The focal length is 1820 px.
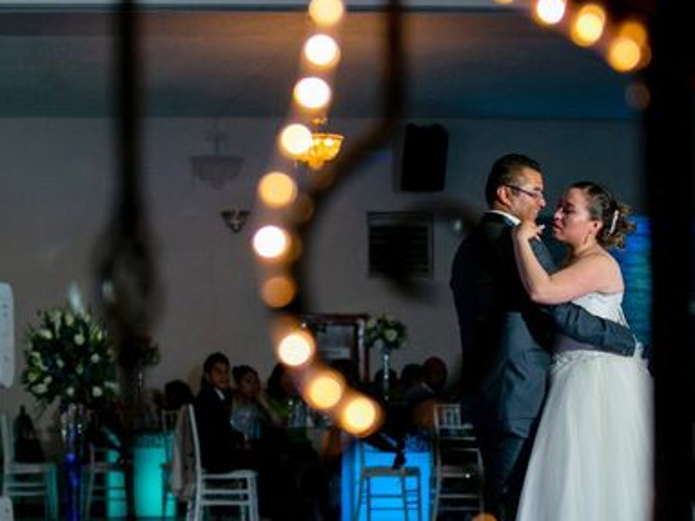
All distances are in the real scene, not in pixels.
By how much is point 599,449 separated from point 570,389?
0.19 m

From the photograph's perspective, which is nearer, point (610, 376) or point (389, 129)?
point (389, 129)

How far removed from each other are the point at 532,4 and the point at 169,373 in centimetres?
1396

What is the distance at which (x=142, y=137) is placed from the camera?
99 centimetres

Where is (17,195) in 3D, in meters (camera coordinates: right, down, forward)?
(-2.68, -0.53, 14.66)

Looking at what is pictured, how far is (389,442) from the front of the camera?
1078cm

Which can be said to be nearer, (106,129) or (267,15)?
(267,15)

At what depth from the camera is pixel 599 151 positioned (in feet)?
50.1

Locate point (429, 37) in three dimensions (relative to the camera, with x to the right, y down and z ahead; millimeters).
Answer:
(518, -1419, 11603)

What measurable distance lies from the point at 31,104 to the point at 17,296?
1.60m

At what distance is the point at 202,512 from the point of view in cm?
1126

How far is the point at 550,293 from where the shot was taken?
5190 millimetres

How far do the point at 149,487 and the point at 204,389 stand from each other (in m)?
1.64

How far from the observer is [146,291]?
928 millimetres

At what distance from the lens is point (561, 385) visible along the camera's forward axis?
5439 mm

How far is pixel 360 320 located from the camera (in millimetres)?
15069

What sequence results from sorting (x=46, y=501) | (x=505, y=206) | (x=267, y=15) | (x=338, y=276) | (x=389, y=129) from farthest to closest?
(x=338, y=276) → (x=46, y=501) → (x=267, y=15) → (x=505, y=206) → (x=389, y=129)

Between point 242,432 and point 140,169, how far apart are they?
1055 centimetres

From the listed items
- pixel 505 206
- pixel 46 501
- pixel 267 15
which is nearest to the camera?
pixel 505 206

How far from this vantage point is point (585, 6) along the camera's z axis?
840 millimetres

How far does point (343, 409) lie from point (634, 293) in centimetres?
1373

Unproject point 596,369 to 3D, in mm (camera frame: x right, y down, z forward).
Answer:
(738, 324, 5448)
